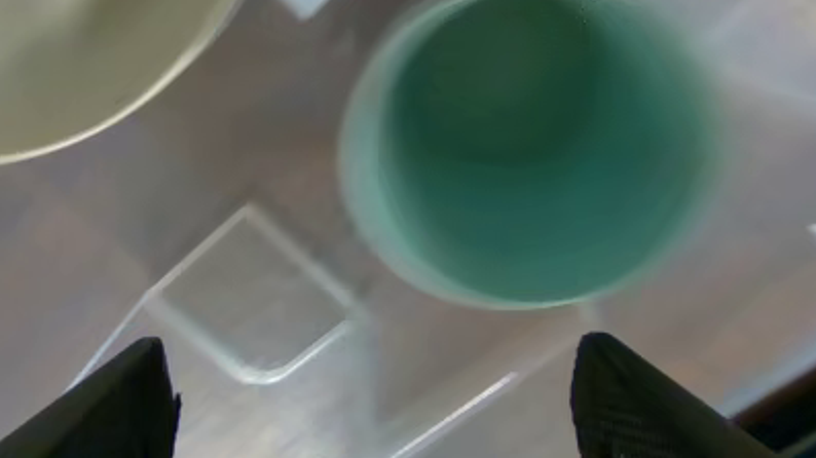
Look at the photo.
**Suppose someone nudged the green cup closer to the gripper. In the camera's view, would it shift right or left?**
left

**If the image gets a direction arrow showing which way the green cup must move to reach the gripper, does it point right or left?**
left

